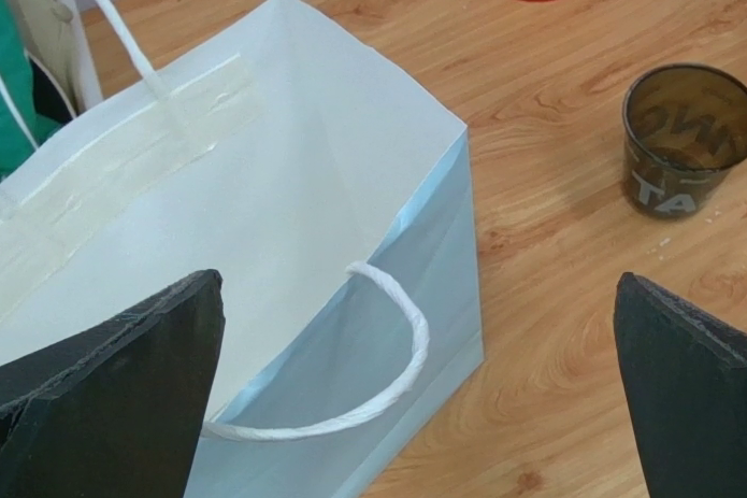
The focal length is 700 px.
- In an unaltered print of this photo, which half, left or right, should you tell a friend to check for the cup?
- Right
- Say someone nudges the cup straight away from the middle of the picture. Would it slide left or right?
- Right
